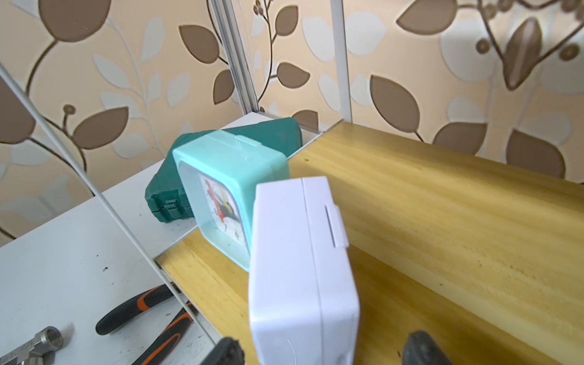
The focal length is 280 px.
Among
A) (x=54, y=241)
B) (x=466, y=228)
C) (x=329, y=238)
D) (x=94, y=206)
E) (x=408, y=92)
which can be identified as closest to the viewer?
(x=329, y=238)

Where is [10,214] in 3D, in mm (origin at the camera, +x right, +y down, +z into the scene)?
(-505, 55, 557)

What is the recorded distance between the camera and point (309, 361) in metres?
0.091

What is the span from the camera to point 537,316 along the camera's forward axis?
11.4cm

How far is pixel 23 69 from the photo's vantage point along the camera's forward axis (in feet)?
1.689

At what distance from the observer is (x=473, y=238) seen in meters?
0.150

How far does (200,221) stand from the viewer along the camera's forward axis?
0.177m

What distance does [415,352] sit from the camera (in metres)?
0.079

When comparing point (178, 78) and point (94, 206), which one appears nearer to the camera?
point (94, 206)

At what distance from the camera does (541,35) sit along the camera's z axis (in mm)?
295

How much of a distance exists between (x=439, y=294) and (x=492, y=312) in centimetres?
2.4

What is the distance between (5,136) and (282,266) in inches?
25.61

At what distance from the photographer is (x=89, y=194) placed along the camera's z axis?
0.628 metres

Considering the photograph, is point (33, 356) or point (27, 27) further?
point (27, 27)

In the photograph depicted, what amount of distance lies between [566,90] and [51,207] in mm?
854

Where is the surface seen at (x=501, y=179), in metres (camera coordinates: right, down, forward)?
(0.146, -0.002, 0.180)

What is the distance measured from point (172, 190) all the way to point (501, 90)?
48.7 cm
